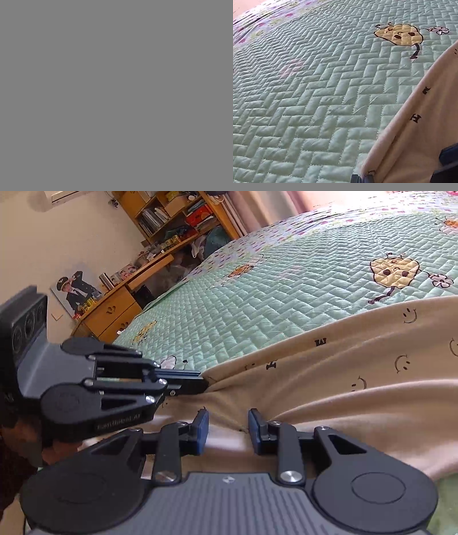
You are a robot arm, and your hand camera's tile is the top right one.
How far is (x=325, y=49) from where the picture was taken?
1.221ft

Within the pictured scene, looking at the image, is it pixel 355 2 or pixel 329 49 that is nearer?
pixel 329 49

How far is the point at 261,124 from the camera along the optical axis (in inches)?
10.43

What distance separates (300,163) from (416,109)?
0.401 ft

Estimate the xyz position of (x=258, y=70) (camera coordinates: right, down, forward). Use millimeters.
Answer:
(-173, -47, 407)

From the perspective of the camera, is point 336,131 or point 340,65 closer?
point 336,131

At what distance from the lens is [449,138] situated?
0.17 meters

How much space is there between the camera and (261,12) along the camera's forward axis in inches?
36.24

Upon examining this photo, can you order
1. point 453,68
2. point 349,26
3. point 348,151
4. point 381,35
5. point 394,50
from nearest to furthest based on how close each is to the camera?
point 348,151, point 453,68, point 394,50, point 381,35, point 349,26

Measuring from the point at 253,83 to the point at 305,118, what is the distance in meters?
0.17

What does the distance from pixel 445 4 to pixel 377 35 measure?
0.21 m

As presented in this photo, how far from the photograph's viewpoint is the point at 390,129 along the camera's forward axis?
0.17 meters

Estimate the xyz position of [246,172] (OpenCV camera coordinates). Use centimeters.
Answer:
(-11.1, 8.4, 21.0)

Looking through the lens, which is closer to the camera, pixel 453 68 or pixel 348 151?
pixel 348 151

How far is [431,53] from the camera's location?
0.928 ft

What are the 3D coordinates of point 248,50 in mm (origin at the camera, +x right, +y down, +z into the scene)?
(-253, -115, 526)

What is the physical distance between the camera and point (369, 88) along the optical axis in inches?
10.03

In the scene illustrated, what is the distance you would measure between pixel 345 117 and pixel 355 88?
0.153 feet

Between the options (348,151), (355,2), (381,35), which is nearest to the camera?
(348,151)

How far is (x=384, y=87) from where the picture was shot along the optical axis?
0.825ft

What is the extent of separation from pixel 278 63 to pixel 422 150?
12.37 inches

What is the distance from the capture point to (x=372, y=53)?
0.32 meters

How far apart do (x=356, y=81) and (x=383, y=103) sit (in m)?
0.06
